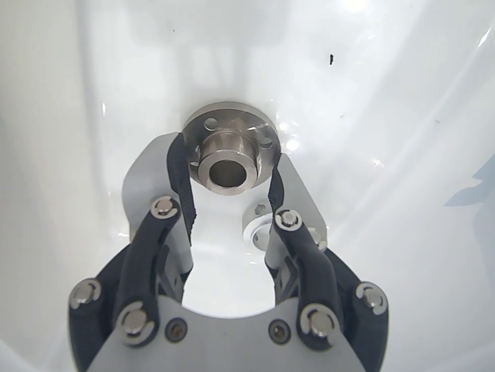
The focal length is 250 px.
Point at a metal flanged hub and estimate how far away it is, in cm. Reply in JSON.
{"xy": [233, 142], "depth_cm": 11.6}
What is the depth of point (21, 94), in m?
0.123
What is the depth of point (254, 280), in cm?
23.2
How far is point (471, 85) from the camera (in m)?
0.115
